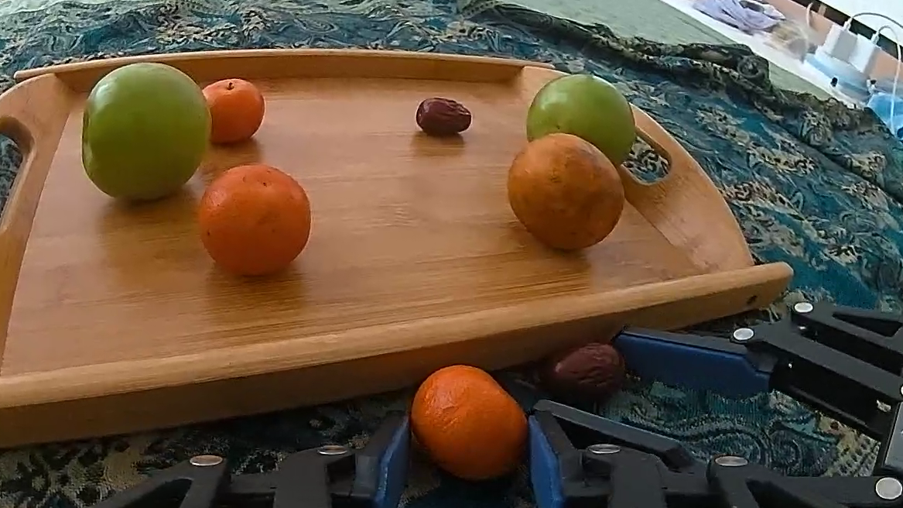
Which way does the wooden tray at column 362, row 261 need to move relative to the camera to reach the small tangerine, farther or closer?
A. closer B. farther
A.
Would you say the small tangerine is narrower than 0.05 m?
A. Yes B. No
A.
Image question: is the small tangerine up or down from the wooden tray at column 362, row 261?
A. up B. down
B.
